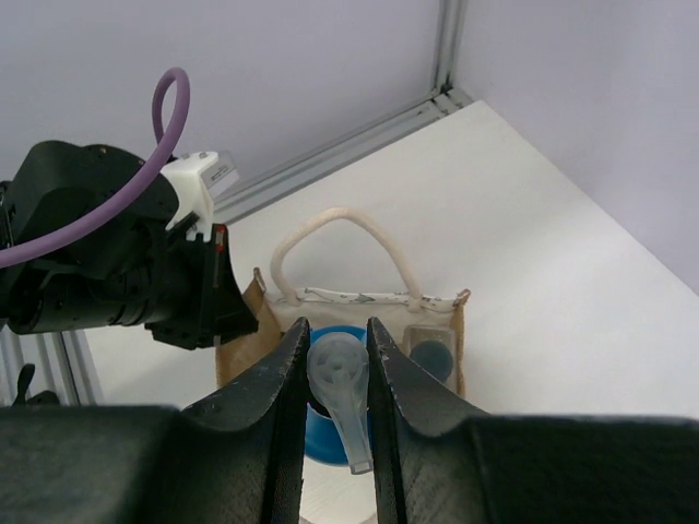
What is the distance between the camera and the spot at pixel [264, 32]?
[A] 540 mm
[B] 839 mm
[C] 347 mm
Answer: [A] 540 mm
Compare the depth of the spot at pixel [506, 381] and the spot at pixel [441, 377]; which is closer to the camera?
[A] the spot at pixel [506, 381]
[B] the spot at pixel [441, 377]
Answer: [B] the spot at pixel [441, 377]
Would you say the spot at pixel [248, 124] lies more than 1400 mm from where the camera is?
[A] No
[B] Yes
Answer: [A] No
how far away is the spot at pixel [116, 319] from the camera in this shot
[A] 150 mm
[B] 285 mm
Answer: [B] 285 mm
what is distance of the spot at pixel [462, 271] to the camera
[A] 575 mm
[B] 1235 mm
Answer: [A] 575 mm
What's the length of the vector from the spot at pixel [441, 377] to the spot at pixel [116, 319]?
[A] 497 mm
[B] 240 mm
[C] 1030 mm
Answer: [B] 240 mm
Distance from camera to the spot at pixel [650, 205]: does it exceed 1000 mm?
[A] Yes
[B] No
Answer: [B] No
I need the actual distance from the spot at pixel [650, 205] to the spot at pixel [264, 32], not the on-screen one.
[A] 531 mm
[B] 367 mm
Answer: [A] 531 mm
